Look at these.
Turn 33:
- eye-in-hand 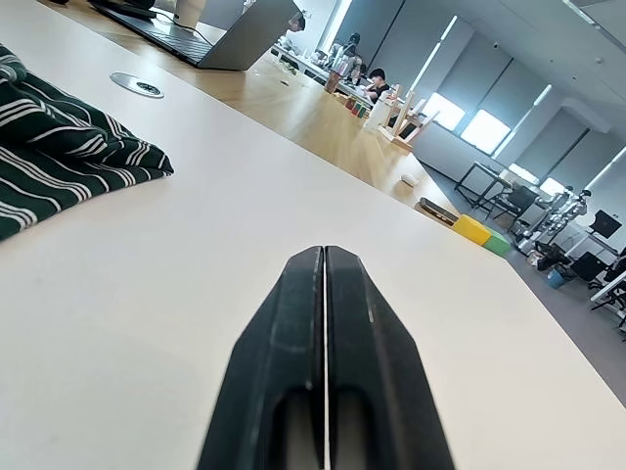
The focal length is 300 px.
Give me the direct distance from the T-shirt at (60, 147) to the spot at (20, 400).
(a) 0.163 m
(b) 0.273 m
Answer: a
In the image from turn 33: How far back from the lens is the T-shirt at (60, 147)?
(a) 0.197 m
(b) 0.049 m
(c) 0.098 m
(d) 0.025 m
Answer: a
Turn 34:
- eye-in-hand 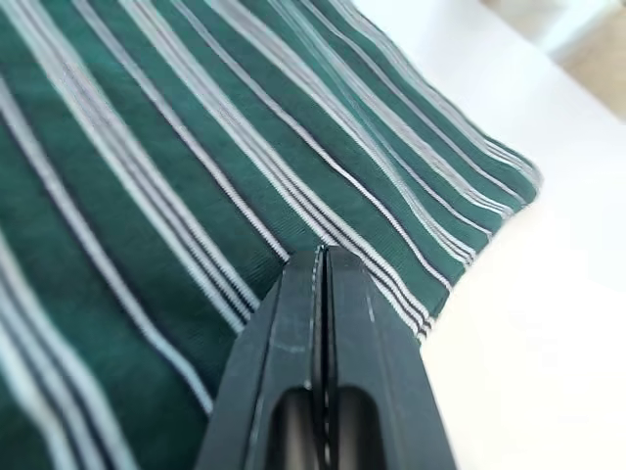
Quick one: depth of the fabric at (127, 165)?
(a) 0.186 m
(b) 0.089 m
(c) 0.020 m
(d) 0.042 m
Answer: b
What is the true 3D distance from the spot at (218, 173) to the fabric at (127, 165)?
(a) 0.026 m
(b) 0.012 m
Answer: a
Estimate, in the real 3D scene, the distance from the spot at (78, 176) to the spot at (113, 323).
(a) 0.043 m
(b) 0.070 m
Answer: a
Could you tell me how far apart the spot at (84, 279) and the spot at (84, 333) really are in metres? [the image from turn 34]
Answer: 0.013 m.
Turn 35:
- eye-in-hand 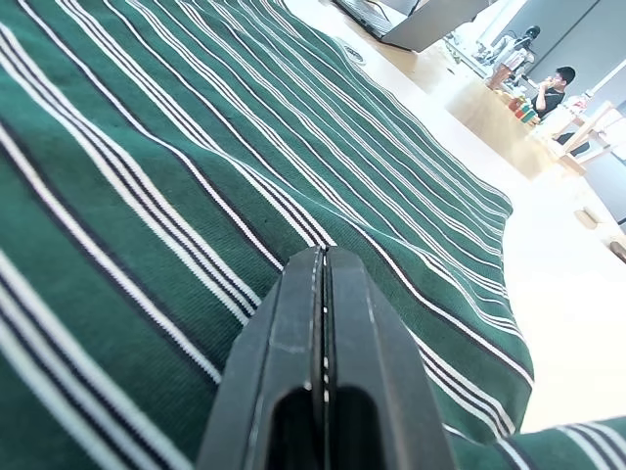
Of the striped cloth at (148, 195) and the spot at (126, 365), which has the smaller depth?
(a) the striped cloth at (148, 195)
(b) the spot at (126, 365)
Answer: b
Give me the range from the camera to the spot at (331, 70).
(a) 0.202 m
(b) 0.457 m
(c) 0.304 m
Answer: c
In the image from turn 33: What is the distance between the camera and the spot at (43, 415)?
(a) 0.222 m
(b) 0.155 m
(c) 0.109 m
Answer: c
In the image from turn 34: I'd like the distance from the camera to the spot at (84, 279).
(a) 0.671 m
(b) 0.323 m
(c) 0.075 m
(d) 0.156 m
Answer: c
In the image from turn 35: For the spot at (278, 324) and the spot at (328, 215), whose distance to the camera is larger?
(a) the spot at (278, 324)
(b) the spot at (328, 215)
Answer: b
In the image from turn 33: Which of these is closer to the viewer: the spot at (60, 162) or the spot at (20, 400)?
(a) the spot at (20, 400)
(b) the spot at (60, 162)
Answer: a
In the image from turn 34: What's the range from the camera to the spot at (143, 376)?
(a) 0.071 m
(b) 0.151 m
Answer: a
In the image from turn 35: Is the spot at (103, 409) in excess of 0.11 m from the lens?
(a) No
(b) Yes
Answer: a
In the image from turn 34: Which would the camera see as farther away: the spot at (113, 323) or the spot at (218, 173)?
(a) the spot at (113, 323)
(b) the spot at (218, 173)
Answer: b
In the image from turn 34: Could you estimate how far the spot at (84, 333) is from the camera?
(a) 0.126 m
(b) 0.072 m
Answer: b
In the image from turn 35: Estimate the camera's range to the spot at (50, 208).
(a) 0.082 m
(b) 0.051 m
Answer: a
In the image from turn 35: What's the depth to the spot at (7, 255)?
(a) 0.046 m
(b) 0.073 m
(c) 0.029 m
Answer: b
